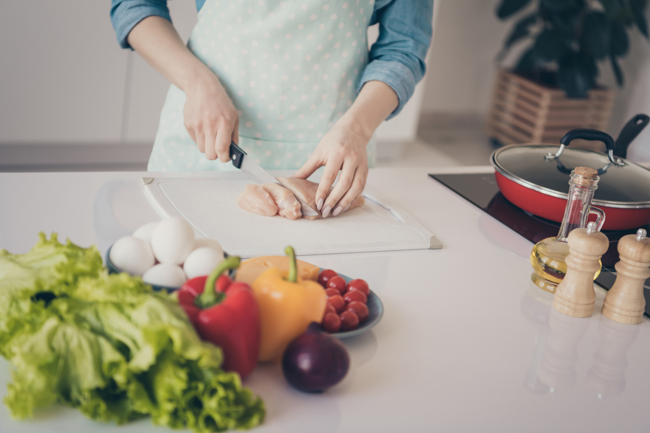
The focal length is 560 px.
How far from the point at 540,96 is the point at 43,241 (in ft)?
10.8

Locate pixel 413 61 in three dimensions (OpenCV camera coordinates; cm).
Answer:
(20, -34, 124)

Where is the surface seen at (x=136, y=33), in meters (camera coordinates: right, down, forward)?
(-0.39, -0.38, 1.16)

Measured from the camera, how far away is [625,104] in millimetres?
3641

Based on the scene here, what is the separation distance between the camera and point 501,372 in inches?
23.7

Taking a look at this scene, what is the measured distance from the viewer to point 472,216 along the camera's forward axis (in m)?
1.05

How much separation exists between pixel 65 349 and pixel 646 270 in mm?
641

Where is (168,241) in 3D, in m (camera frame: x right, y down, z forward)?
(-0.16, 0.03, 0.58)

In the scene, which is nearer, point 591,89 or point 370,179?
point 370,179

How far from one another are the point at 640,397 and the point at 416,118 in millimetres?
2619

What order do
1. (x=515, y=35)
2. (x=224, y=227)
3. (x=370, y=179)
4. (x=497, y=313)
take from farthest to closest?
(x=515, y=35), (x=370, y=179), (x=224, y=227), (x=497, y=313)

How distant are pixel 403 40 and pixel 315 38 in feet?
0.68

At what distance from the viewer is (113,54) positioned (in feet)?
8.16

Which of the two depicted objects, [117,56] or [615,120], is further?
[615,120]

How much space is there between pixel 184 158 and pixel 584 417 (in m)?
0.96

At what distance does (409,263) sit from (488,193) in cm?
42

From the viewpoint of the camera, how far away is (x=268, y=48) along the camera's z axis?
1.15 meters

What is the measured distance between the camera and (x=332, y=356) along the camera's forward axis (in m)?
0.50

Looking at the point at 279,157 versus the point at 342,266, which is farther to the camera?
the point at 279,157

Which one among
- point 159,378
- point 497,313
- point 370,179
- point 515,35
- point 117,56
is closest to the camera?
point 159,378

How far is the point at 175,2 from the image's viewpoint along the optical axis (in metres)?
2.49

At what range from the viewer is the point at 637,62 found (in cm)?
354

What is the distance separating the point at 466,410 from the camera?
54 cm
